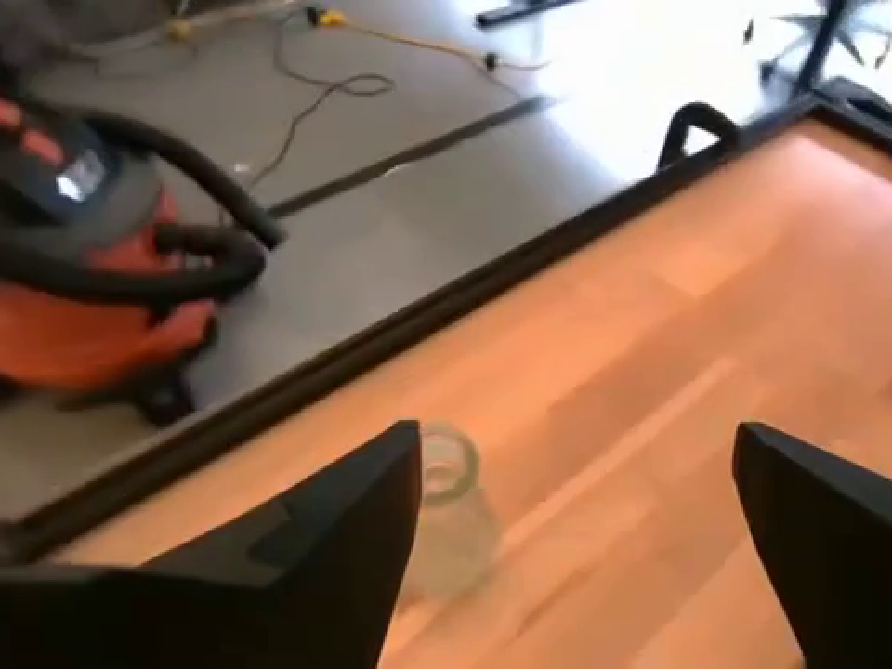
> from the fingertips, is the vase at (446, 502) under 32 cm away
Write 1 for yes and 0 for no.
1
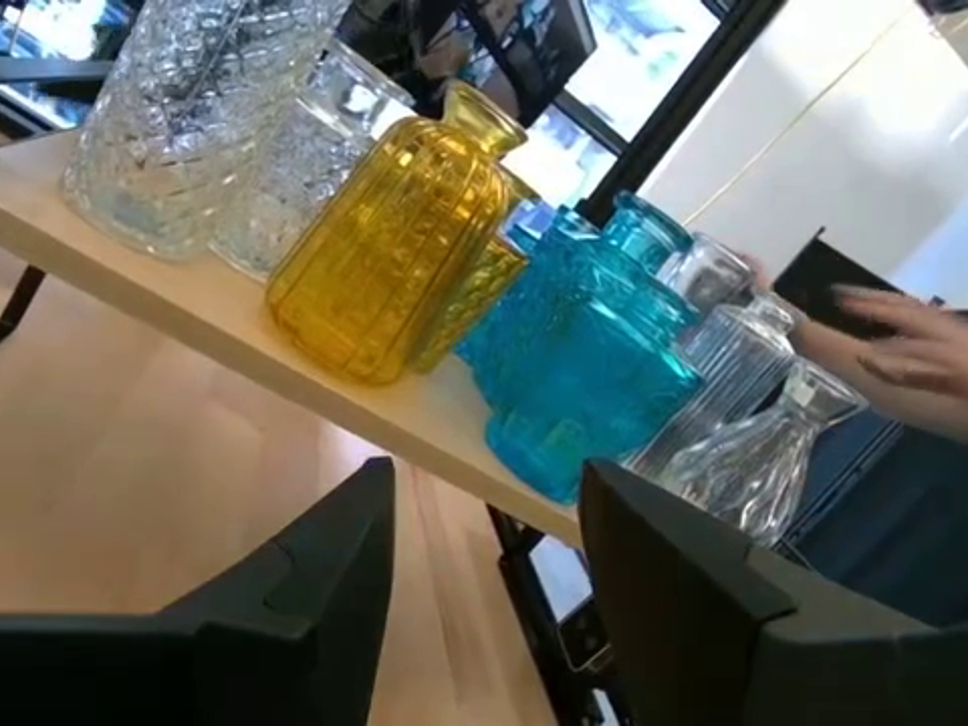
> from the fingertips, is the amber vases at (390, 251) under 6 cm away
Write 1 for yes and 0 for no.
0
